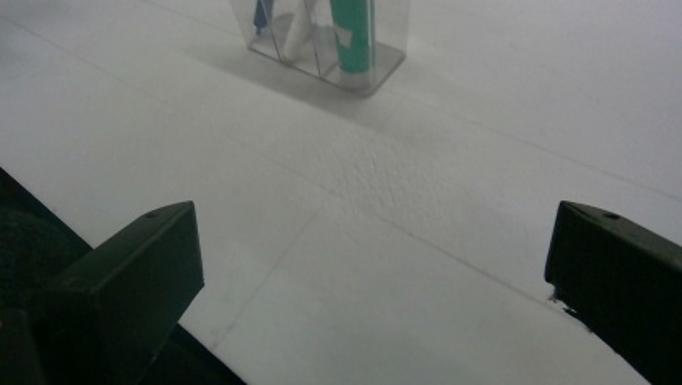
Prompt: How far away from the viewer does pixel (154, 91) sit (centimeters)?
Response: It's about 28.5 cm away.

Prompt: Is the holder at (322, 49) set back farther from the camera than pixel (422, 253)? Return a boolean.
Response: true

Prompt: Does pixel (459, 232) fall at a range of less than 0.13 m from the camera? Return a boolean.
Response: false

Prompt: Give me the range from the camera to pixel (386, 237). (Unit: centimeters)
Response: Roughly 19.9 cm from the viewpoint.

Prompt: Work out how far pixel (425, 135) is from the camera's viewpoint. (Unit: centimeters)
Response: 23.2 cm or so.

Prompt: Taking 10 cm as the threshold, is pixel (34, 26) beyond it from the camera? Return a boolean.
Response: true

